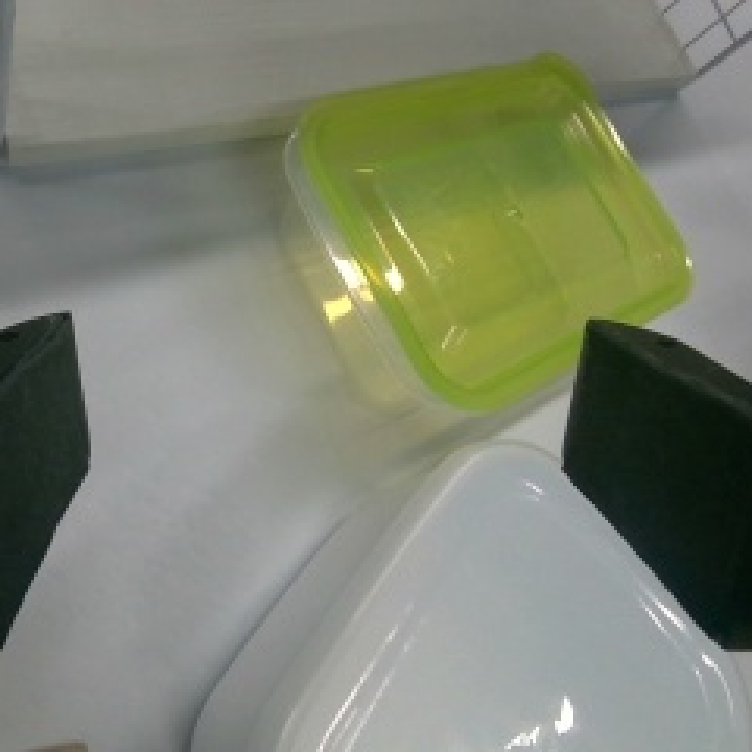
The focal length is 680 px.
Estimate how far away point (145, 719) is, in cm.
17.8
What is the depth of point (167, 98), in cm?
23.0
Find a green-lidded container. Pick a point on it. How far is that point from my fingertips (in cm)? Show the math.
Where the fingertips would meet: at (312, 346), depth ≈ 10.8 cm
Green-lidded container: at (496, 236), depth ≈ 23.6 cm
Ahead = object depth - fingertip depth = 23.6 - 10.8 = 12.8 cm
Right of the fingertips ≈ 7.0 cm
Down from the fingertips ≈ -4.4 cm
Distance = √(ahead² + right² + down²) = √(12.8² + 7.0² + (-4.4)²) = 15.2 cm
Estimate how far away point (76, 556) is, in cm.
18.4
